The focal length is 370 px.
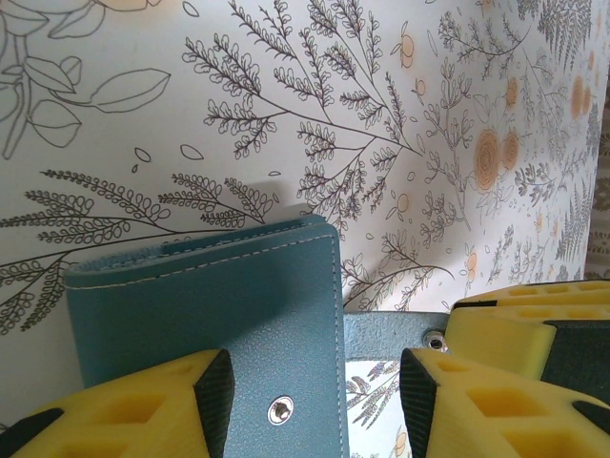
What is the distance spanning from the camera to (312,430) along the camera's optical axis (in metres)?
0.121

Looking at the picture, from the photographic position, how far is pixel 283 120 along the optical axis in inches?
4.80

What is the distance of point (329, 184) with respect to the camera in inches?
5.53

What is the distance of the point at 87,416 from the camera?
6.1 cm

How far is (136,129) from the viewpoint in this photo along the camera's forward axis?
9.1 cm

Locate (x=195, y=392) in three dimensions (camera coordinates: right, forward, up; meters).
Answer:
(-0.021, 0.069, -0.031)

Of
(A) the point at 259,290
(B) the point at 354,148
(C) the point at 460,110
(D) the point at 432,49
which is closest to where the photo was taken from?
(A) the point at 259,290

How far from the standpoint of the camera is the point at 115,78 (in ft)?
0.285

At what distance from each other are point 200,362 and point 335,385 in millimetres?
60

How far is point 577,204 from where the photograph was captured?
1.390ft

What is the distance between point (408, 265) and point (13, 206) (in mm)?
159

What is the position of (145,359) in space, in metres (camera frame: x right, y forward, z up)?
(-0.037, 0.084, -0.029)

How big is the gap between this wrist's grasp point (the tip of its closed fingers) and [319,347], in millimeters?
25

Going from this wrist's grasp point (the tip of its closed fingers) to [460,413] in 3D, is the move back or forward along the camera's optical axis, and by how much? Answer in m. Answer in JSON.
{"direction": "back", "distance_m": 0.034}

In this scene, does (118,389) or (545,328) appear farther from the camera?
(545,328)

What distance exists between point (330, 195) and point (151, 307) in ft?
0.260

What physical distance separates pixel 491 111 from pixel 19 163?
24.2 cm

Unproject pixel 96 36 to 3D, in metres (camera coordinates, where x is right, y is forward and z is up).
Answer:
(-0.048, 0.083, 0.044)

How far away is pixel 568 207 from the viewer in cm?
39.7

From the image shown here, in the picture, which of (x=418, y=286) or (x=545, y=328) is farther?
(x=418, y=286)

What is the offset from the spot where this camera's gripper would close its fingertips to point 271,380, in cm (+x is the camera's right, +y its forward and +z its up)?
(-1.3, 1.3, -0.9)

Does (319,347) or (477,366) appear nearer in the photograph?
(477,366)

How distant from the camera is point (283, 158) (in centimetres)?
12.4

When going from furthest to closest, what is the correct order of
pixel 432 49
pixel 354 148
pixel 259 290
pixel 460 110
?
pixel 460 110, pixel 432 49, pixel 354 148, pixel 259 290

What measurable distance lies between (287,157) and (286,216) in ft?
0.065

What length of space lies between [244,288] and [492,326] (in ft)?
0.276

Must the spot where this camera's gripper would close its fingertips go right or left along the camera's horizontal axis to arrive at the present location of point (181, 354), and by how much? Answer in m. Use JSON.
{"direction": "left", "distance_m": 0.032}
